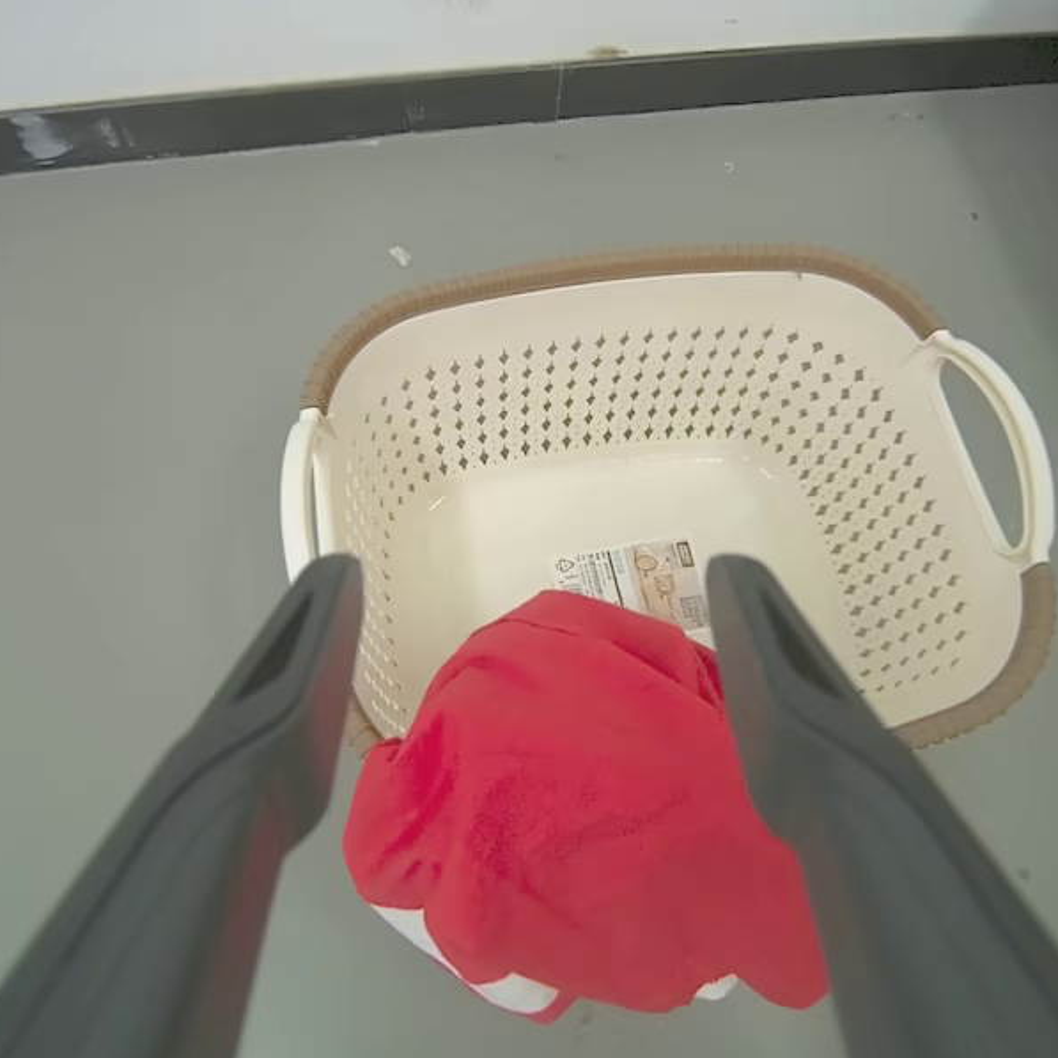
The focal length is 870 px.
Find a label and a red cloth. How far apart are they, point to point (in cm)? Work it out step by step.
Label: pixel (645, 576), depth ≈ 47.5 cm
Red cloth: pixel (559, 824), depth ≈ 25.4 cm
Difference in the image plane ≈ 6.6 cm
Depth difference = 47.5 − 25.4 = 22.1 cm
Distance = √(difference in the image plane² + depth difference²) = √(6.6² + 22.1²) = 23.1 cm
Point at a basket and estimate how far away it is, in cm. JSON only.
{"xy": [669, 404], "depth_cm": 47.7}
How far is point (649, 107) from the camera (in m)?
0.637
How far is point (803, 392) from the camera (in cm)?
45.9
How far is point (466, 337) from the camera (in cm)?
39.6
